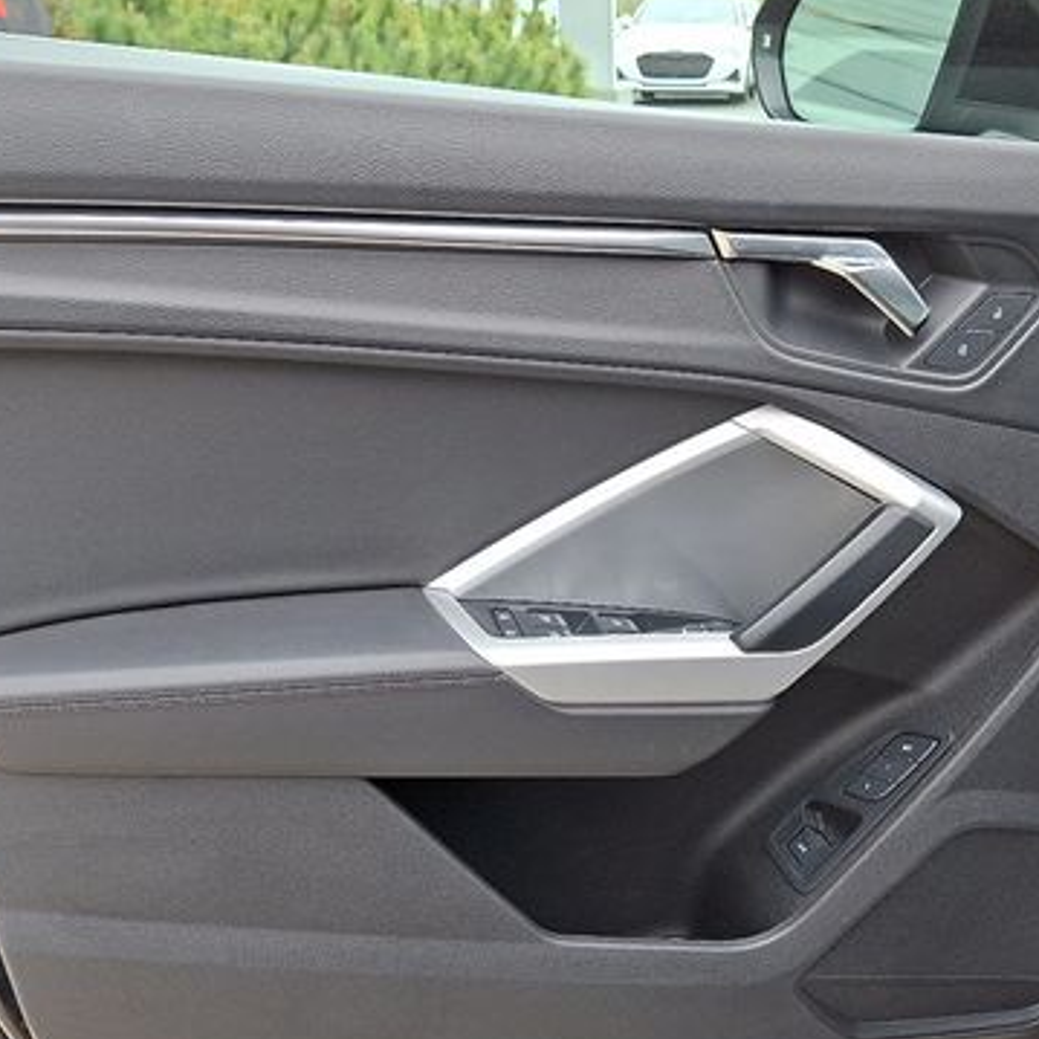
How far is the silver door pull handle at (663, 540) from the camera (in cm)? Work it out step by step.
Edge pixels: (520, 689), (910, 472)
True size ≈ 28.5 cm
Size in pixels = √((910 - 520)² + (689 - 472)²) = 446 px
Focal length ≈ 1340 px
Depth = focal length × true size / size in pixels = 1340 × 28.5 / 446 = 85.6 cm
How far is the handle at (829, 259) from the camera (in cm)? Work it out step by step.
Edge pixels: (713, 232), (927, 322)
True size ≈ 14.4 cm
Size in pixels = √((927 - 713)² + (322 - 232)²) = 232 px
Depth = focal length × true size / size in pixels = 1340 × 14.4 / 232 = 83.2 cm
